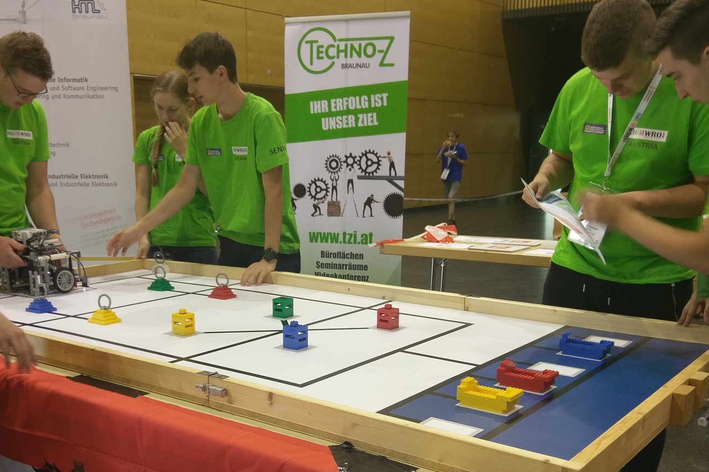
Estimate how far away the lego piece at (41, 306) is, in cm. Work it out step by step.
Edges: (25, 309), (57, 309)
True size ≈ 10.4 cm
Size in pixels = 57 - 25 = 32 px
Focal length ≈ 820 px
Distance from the camera = focal length × true size / size in pixels = 820 × 10.4 / 32 = 266.5 cm
